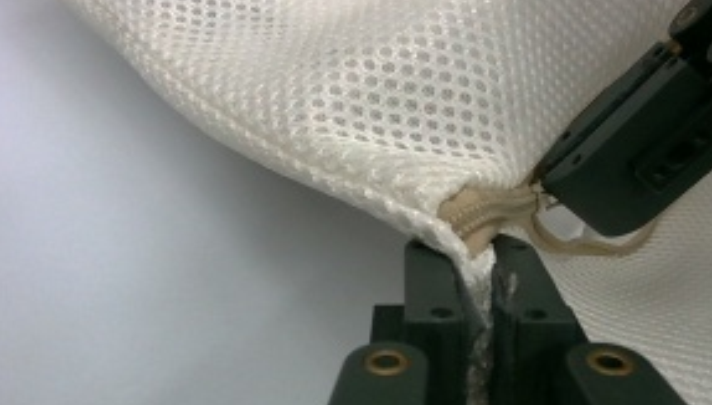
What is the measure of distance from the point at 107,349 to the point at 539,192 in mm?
120

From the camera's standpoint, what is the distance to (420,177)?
0.319 feet

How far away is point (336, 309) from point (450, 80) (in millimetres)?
85

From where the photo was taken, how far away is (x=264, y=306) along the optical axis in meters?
0.165

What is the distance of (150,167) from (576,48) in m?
0.144

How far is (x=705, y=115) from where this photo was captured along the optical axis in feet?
0.281

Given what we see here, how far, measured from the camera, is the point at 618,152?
94mm

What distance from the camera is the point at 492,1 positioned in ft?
0.429

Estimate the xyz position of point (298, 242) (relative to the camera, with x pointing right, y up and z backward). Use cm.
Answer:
(-1.8, -1.3, -18.3)

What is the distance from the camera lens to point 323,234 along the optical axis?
0.187 meters

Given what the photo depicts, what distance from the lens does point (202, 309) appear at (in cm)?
16.2

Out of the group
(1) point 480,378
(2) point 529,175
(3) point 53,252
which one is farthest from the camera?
(3) point 53,252

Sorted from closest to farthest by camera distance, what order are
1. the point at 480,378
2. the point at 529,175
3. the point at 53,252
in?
the point at 480,378
the point at 529,175
the point at 53,252

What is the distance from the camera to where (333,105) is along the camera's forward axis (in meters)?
0.105

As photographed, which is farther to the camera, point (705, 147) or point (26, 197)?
point (26, 197)

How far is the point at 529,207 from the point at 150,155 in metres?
0.139

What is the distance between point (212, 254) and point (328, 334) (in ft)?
0.150

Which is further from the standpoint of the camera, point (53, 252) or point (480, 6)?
point (53, 252)

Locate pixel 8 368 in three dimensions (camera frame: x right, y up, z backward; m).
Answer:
(-0.087, -0.042, -0.144)

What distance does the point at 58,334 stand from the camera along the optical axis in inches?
5.98

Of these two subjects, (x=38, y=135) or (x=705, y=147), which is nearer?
(x=705, y=147)

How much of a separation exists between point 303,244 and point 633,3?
0.121 metres

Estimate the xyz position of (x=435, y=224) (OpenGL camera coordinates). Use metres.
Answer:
(0.014, -0.004, -0.093)
